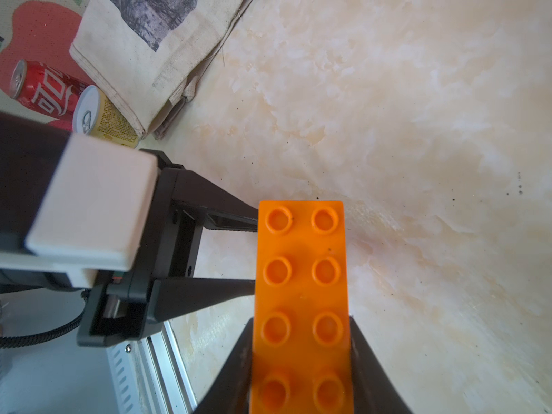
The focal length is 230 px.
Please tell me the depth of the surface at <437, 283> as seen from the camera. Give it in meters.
0.161 meters, roughly.
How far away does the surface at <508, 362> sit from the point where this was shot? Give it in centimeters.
Its depth is about 13.7 centimeters.
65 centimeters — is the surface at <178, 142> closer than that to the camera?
yes
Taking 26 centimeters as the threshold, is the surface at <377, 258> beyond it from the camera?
no
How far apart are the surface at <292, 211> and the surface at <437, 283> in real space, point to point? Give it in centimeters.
Close to 14.6 centimeters.
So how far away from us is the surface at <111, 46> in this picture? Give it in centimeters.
I'd say 33.8 centimeters.
